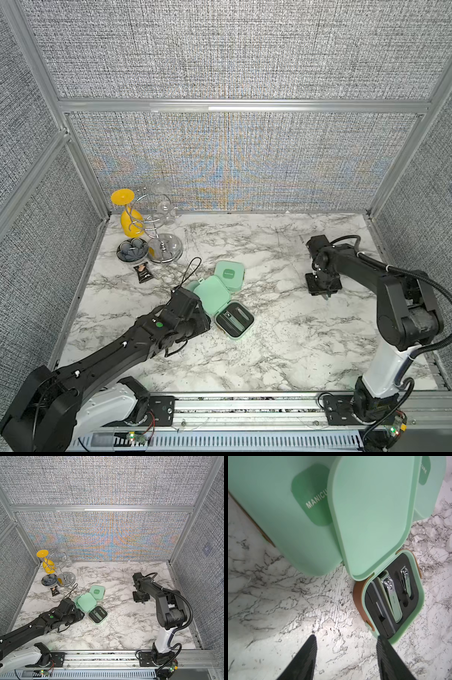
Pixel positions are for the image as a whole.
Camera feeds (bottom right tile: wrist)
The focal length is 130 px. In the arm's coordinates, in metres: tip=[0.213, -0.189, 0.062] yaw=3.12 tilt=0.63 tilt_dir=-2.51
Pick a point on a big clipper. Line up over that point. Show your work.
Big clipper: pixel (393, 599)
Going straight down, the gripper lands at: (320, 613)
Offset right in the picture ~ 0.099 m
Offset up in the picture ~ 0.004 m
Picture right, in the arm's axes = (cos(yaw), sin(yaw)) = (cos(3.12), sin(3.12)) = (-1.000, 0.022)
Picture up, in the arm's axes = (-sin(yaw), cos(yaw)) = (-0.022, -1.000)
Move = offset right * picture right + offset up * picture up = 0.099 * (-1.000, 0.022) + 0.004 * (-0.022, -1.000) = (-0.099, -0.002) m
New position = tip + move = (0.213, -0.189) + (-0.099, -0.002) = (0.114, -0.191) m
Length of the move = sqrt((-0.099)**2 + (-0.002)**2) = 0.099 m
Lined up already (within 0.02 m)? 0.099 >= 0.02, so no
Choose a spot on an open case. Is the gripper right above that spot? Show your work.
Open case: pixel (419, 599)
Going straight down, the gripper lands at: (320, 613)
Offset right in the picture ~ 0.161 m
Offset up in the picture ~ -0.007 m (measured parallel to the ground, though from here the point appears above the landing spot)
Picture right, in the arm's axes = (cos(yaw), sin(yaw)) = (cos(3.12), sin(3.12)) = (-1.000, 0.022)
Picture up, in the arm's axes = (-sin(yaw), cos(yaw)) = (-0.022, -1.000)
Move = offset right * picture right + offset up * picture up = 0.161 * (-1.000, 0.022) + (-0.007) * (-0.022, -1.000) = (-0.161, 0.011) m
New position = tip + move = (0.213, -0.189) + (-0.161, 0.011) = (0.052, -0.178) m
Length of the move = sqrt((-0.161)**2 + 0.011**2) = 0.161 m
Lined up (within 0.02 m)? 0.161 >= 0.02, so no
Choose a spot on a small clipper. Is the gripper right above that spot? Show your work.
Small clipper: pixel (406, 582)
Going straight down, the gripper lands at: (320, 613)
Offset right in the picture ~ 0.127 m
Offset up in the picture ~ 0.025 m
Picture right, in the arm's axes = (cos(yaw), sin(yaw)) = (cos(3.12), sin(3.12)) = (-1.000, 0.022)
Picture up, in the arm's axes = (-sin(yaw), cos(yaw)) = (-0.022, -1.000)
Move = offset right * picture right + offset up * picture up = 0.127 * (-1.000, 0.022) + 0.025 * (-0.022, -1.000) = (-0.128, -0.022) m
New position = tip + move = (0.213, -0.189) + (-0.128, -0.022) = (0.085, -0.211) m
Length of the move = sqrt((-0.128)**2 + (-0.022)**2) = 0.130 m
Lined up (within 0.02 m)? 0.130 >= 0.02, so no
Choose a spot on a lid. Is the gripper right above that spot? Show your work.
Lid: pixel (371, 514)
Going straight down, the gripper lands at: (320, 613)
Offset right in the picture ~ 0.033 m
Offset up in the picture ~ 0.094 m
Picture right, in the arm's axes = (cos(yaw), sin(yaw)) = (cos(3.12), sin(3.12)) = (-1.000, 0.022)
Picture up, in the arm's axes = (-sin(yaw), cos(yaw)) = (-0.022, -1.000)
Move = offset right * picture right + offset up * picture up = 0.033 * (-1.000, 0.022) + 0.094 * (-0.022, -1.000) = (-0.035, -0.093) m
New position = tip + move = (0.213, -0.189) + (-0.035, -0.093) = (0.178, -0.282) m
Length of the move = sqrt((-0.035)**2 + (-0.093)**2) = 0.099 m
Lined up (within 0.02 m)? 0.099 >= 0.02, so no
